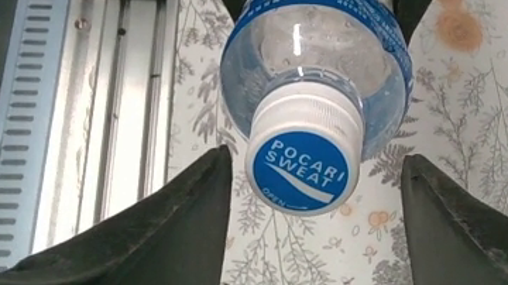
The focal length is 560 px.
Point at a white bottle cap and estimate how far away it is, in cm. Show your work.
Location: (302, 155)
Edges: (293, 214), (318, 83)
Size in pixels = √((318 - 293)² + (214 - 83)²) = 133 px
Actual size ≈ 3.4 cm
Distance from the camera = focal length · actual size / size in pixels = 560 · 3.4 / 133 = 14.3 cm
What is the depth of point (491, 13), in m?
0.531
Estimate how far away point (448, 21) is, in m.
0.519
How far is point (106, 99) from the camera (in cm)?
44.0
